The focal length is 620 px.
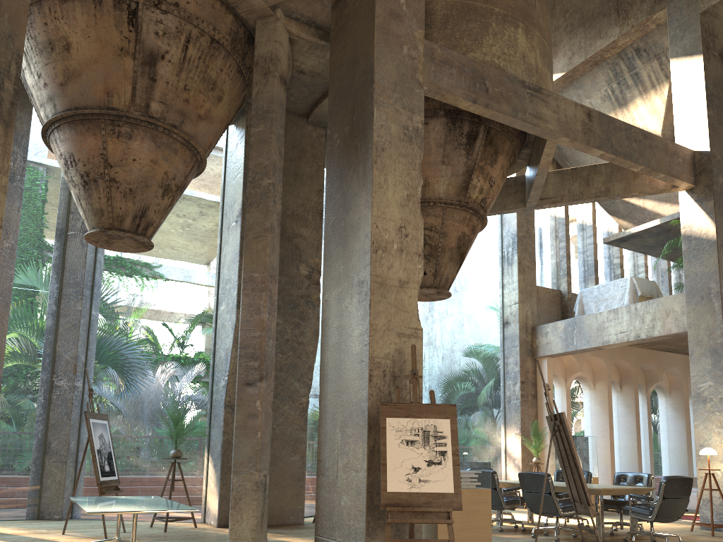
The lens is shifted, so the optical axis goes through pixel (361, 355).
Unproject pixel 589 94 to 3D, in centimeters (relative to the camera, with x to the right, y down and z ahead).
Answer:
(502, -575, 1368)

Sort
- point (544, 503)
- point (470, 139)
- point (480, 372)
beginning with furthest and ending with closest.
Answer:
point (480, 372), point (470, 139), point (544, 503)

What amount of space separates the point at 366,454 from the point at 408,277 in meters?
1.83

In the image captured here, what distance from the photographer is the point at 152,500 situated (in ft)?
21.6

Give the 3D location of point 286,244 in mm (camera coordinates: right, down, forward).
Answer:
(-1158, -1700, 9554)

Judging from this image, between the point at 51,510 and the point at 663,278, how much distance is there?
15577 millimetres

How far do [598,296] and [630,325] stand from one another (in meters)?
1.69

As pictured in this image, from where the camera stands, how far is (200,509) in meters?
36.2

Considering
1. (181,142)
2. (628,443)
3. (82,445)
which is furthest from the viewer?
(82,445)

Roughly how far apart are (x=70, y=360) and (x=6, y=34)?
4.98 metres

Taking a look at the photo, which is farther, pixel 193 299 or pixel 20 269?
pixel 20 269

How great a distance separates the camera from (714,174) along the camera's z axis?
10345 mm

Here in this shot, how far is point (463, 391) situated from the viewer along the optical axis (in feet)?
180

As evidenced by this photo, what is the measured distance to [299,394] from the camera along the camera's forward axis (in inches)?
379

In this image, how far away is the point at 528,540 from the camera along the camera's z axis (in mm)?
8183

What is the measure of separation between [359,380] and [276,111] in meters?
3.58

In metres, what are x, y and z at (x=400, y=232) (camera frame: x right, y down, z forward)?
(0.40, -1.24, 6.28)

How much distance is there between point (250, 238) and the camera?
7169 mm

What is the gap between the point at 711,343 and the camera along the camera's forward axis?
10057mm

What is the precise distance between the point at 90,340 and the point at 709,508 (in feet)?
108

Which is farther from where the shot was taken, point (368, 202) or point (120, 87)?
point (120, 87)

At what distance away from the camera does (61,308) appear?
388 inches

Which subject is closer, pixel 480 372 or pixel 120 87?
pixel 120 87
